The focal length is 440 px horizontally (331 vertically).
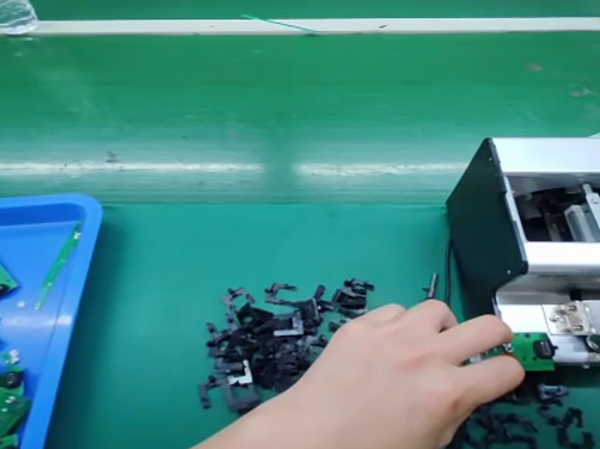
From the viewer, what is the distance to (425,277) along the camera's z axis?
0.398 metres

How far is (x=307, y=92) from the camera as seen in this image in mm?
552

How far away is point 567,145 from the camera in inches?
10.96

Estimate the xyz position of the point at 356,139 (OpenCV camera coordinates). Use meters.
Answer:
(0.066, -0.131, 0.496)

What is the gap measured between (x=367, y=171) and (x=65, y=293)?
1.023 feet

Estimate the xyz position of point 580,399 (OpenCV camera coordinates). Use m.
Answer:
(0.209, 0.171, 0.340)

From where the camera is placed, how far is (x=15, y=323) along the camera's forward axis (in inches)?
15.90

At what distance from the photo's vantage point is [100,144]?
52.1 centimetres

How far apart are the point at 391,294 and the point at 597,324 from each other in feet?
0.512

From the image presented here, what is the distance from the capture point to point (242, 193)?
464 millimetres

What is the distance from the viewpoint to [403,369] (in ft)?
0.744

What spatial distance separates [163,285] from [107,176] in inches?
7.10

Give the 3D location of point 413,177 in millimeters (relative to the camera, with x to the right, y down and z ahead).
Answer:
(122, -66, 458)

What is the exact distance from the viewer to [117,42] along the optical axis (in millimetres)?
661

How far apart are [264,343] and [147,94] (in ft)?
1.432

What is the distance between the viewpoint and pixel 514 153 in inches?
11.07

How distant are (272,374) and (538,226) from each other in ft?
0.884

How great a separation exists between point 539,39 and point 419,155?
36.5cm
